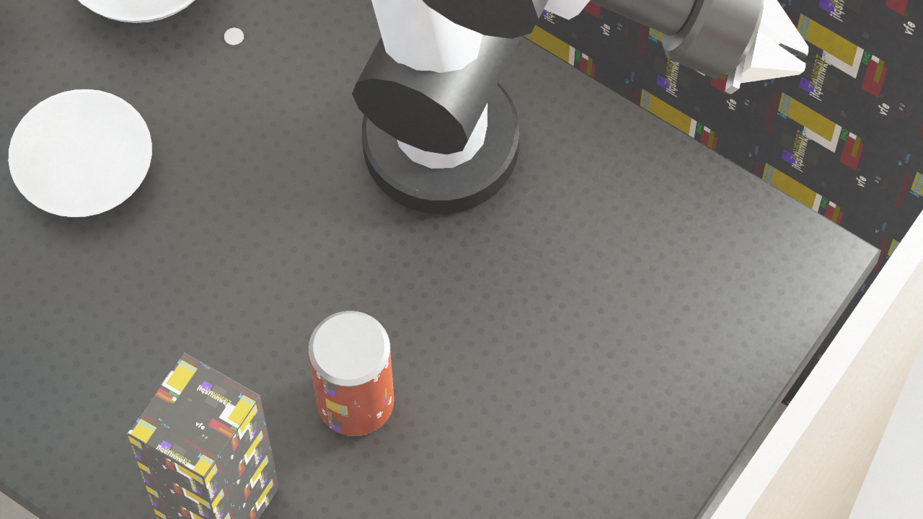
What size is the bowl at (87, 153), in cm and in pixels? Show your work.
Physical size ≈ 12.5 cm
Opposite edges: (9, 153), (151, 153)
Size in the image = 151 − 9 = 142 px
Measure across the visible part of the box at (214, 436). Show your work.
Physical size ≈ 10.6 cm
Opposite edges: (134, 453), (266, 426)
Size in the image = √((266 − 134)² + (453 − 426)²) = 135 px
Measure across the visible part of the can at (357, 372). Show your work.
Physical size ≈ 6.4 cm
Opposite edges: (312, 376), (391, 370)
Size in the image = √((391 − 312)² + (376 − 370)²) = 79 px
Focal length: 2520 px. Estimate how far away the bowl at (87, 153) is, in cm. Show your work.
Depth = focal length × physical size ÷ size in the image = 2520 × 12.5 ÷ 142 = 221.8 cm
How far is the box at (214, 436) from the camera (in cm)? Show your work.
Depth = focal length × physical size ÷ size in the image = 2520 × 10.6 ÷ 135 = 197.9 cm
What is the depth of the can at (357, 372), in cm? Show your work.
Depth = focal length × physical size ÷ size in the image = 2520 × 6.4 ÷ 79 = 204.2 cm
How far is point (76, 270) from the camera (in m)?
2.199
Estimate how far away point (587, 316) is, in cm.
217.9
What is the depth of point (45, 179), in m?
2.230
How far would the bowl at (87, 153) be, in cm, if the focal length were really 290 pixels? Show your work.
Depth = focal length × physical size ÷ size in the image = 290 × 12.5 ÷ 142 = 25.5 cm
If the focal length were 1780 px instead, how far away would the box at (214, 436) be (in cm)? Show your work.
Depth = focal length × physical size ÷ size in the image = 1780 × 10.6 ÷ 135 = 139.8 cm
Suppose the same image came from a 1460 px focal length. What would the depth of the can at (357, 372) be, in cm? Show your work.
Depth = focal length × physical size ÷ size in the image = 1460 × 6.4 ÷ 79 = 118.3 cm
